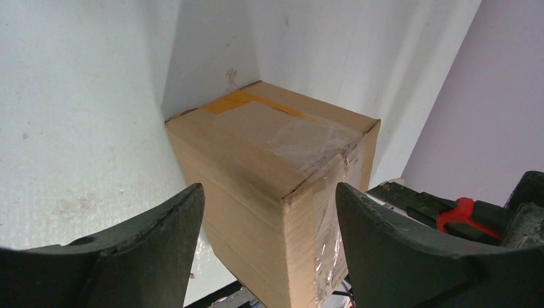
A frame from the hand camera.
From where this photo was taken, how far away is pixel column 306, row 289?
about 20 cm
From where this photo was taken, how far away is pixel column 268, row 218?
about 15 cm
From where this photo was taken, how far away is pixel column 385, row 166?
about 60 cm
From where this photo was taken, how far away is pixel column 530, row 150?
about 59 cm
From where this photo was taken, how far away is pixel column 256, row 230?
about 17 cm
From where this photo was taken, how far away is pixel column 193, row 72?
about 20 cm
